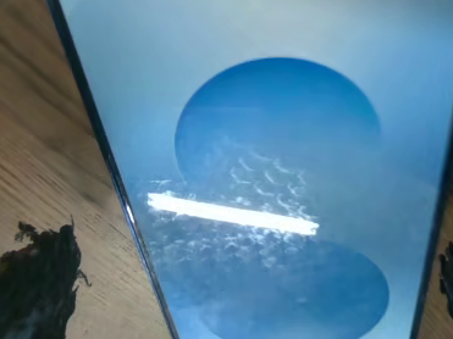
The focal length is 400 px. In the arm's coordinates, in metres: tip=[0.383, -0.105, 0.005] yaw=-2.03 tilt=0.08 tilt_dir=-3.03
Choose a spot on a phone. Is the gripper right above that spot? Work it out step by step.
Phone: pixel (269, 21)
Going straight down, the gripper lands at: (263, 231)
Offset right in the picture ≈ 0.000 m
Offset up in the picture ≈ 0.056 m
Picture right, in the arm's axes = (cos(yaw), sin(yaw)) = (cos(-2.03), sin(-2.03)) = (-0.443, -0.896)
Picture up, in the arm's axes = (-sin(yaw), cos(yaw)) = (0.896, -0.443)
Move = offset right × picture right + offset up × picture up = 0.000 × (-0.443, -0.896) + 0.056 × (0.896, -0.443) = (0.050, -0.025) m
Goal = tip + move = (0.383, -0.105) + (0.050, -0.025) = (0.433, -0.130) m
Distance to move = √(0.050² + (-0.025)²) = 0.056 m
Lined up (within 0.02 m)? 0.056 ≥ 0.02, so no
